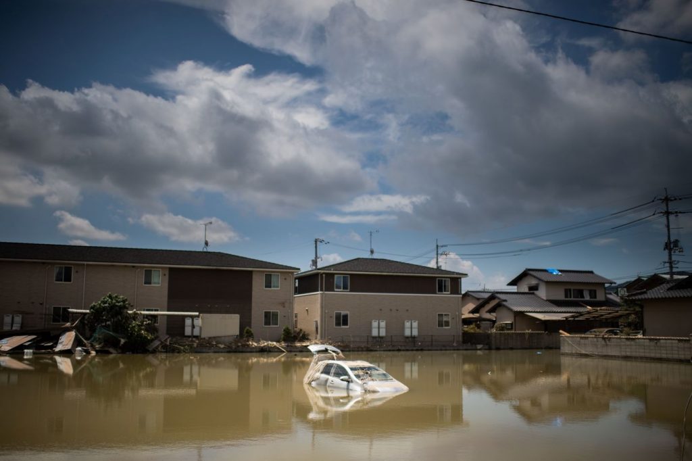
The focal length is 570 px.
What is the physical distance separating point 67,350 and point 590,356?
32825 millimetres

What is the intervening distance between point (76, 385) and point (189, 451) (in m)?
11.2

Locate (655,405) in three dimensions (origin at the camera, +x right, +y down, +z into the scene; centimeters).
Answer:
(931, 528, 1727)

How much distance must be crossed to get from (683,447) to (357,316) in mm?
34472

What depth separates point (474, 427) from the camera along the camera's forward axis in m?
13.8

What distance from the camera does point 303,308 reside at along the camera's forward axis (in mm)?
48750

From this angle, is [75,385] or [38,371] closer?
[75,385]

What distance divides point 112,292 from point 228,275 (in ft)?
26.5

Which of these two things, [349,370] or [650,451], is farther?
[349,370]

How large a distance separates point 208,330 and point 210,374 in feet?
53.5

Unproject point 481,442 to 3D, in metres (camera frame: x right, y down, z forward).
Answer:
(2.87, 4.49, 12.16)

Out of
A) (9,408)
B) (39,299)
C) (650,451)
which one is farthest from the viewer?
(39,299)

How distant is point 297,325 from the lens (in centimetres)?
4981

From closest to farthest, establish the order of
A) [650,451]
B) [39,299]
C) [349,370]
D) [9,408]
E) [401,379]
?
[650,451] < [9,408] < [349,370] < [401,379] < [39,299]

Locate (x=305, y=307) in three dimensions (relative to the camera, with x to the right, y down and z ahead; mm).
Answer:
(-3385, 6458, 48281)

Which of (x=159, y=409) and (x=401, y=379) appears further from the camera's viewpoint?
(x=401, y=379)

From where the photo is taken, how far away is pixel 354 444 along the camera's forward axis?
11.7 meters

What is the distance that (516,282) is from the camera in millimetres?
61688

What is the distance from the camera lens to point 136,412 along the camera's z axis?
1497 cm

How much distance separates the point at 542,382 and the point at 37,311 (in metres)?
32.3

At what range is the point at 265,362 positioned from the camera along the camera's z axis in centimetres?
3194

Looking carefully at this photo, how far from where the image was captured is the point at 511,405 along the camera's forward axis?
57.2ft

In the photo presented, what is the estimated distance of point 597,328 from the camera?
172 ft
